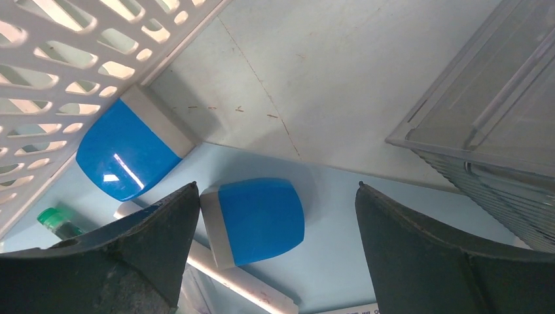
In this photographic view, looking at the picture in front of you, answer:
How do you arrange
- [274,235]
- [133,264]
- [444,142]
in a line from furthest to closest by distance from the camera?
[274,235]
[444,142]
[133,264]

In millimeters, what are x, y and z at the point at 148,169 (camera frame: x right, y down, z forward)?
(-66, 6, 142)

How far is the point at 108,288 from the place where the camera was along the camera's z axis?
6.9 cm

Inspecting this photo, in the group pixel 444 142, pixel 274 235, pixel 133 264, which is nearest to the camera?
pixel 133 264

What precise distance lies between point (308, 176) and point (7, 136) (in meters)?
0.136

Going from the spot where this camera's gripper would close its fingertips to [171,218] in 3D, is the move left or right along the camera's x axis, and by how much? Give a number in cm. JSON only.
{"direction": "left", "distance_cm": 4.0}

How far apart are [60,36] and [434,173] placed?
19.2 cm

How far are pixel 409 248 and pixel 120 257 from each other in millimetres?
84

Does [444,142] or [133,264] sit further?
[444,142]

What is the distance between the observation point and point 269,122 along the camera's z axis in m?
0.164

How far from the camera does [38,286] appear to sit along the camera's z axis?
0.051 m

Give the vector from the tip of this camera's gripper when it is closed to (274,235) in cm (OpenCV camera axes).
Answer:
(-0.1, 2.5, 0.2)

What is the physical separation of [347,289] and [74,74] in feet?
0.595

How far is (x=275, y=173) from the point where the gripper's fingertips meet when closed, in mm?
20

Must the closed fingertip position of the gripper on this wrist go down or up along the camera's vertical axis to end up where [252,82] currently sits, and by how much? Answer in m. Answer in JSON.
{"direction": "up", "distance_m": 0.059}

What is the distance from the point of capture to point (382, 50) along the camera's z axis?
0.162 metres

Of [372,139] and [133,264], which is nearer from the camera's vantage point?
[133,264]

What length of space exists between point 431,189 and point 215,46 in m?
0.155

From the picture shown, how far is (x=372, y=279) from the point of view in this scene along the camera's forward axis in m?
0.123

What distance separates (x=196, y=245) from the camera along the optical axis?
6.46 inches

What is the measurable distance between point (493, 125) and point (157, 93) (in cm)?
15.8

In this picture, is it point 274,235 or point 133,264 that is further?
point 274,235

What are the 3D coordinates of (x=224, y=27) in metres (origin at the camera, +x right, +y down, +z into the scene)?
(-0.031, -0.071, 0.154)

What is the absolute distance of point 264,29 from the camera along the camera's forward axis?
15.6cm

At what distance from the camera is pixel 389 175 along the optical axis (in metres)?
0.173

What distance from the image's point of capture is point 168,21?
122 mm

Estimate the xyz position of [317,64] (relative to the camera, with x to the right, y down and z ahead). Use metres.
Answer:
(0.022, -0.053, 0.161)
